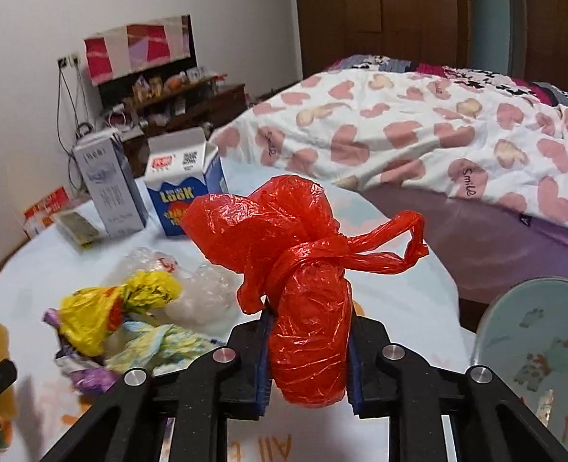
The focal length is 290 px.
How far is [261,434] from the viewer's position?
0.15 metres

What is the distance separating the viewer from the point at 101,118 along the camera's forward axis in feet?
5.58

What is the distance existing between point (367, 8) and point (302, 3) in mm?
1199

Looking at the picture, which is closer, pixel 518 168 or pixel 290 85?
pixel 518 168

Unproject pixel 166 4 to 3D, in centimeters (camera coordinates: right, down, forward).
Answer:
(-100.1, -183.8, 174.7)

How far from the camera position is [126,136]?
152.8cm

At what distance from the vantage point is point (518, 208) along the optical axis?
506mm

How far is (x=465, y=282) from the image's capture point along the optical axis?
658 mm

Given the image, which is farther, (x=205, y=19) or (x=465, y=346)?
(x=205, y=19)

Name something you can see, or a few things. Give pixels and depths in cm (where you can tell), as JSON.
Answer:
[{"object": "red bag", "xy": [303, 289], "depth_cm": 9.2}, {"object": "bed", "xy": [451, 141], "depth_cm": 61.7}, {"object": "pale blue bin", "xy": [561, 384]}]

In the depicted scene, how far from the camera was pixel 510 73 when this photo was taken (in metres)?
2.40

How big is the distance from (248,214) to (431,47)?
3.21 meters

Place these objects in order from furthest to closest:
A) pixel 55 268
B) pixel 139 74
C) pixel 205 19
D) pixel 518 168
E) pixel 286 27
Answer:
1. pixel 286 27
2. pixel 205 19
3. pixel 139 74
4. pixel 518 168
5. pixel 55 268

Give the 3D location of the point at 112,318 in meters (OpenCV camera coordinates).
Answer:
(-0.122, 0.061, 0.177)

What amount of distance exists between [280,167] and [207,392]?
78.3cm

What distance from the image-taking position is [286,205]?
0.348 ft

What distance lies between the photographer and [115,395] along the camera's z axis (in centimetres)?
5.7

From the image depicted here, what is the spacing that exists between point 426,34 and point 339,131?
101.79 inches
